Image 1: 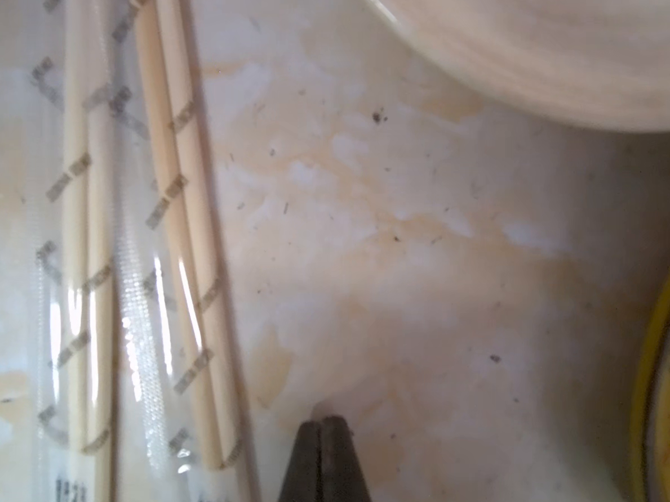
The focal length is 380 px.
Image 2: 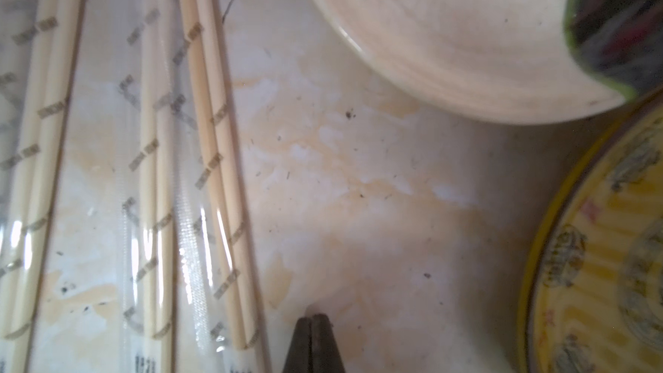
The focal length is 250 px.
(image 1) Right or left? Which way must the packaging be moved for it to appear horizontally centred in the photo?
Right
